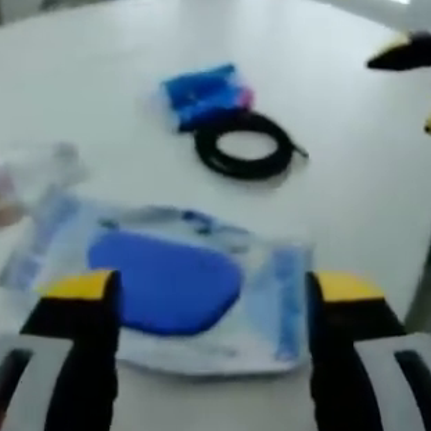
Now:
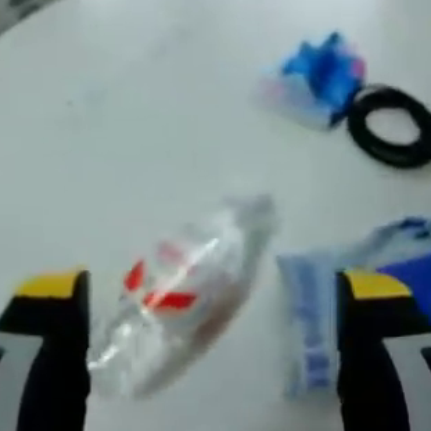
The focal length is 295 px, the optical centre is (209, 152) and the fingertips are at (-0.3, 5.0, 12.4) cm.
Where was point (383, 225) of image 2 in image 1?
[160, 205]
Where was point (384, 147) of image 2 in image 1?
[220, 157]
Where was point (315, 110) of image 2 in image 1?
[171, 117]
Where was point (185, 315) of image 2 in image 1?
out of view
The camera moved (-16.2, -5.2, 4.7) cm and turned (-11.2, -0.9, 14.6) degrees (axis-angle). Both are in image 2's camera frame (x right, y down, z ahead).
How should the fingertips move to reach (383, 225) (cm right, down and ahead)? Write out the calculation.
In image 1: (160, 205)
Lens distortion: too large to triangulate
Depth ≈ 20.7 cm
Right of the camera ≈ 14.3 cm
Down from the camera ≈ 6.0 cm
From the fingertips = (right, down, depth) − fingertips = (14.3, 6.0, 20.7) − (-0.3, 5.0, 12.4) = (14.6, 1.0, 8.3) cm
Between the fingers? no
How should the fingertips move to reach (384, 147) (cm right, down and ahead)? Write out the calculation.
In image 1: (220, 157)
Lens distortion: too large to triangulate
Depth ≈ 24.6 cm
Right of the camera ≈ 16.7 cm
Down from the camera ≈ -0.5 cm
From the fingertips = (right, down, depth) − fingertips = (16.7, -0.5, 24.6) − (-0.3, 5.0, 12.4) = (17.0, -5.5, 12.2) cm
Between the fingers? no
